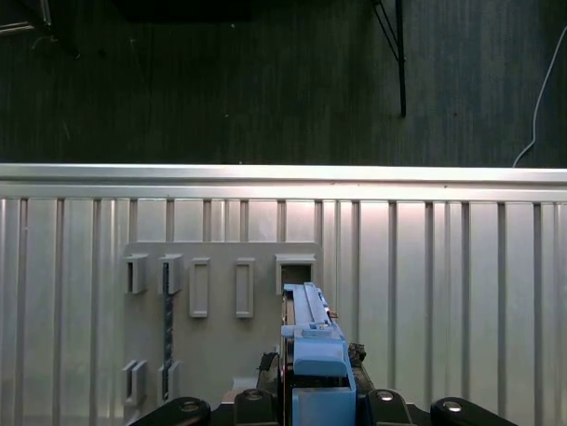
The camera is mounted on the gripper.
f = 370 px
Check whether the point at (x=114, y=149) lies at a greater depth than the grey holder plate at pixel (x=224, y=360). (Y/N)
Y.
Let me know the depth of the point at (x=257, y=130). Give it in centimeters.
About 121.2 cm.
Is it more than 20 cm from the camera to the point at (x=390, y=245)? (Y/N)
Y.
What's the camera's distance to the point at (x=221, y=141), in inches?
About 47.7 in.
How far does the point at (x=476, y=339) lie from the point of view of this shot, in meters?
About 0.390 m.
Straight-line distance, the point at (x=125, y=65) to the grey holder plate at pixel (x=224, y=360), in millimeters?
About 1154 mm.
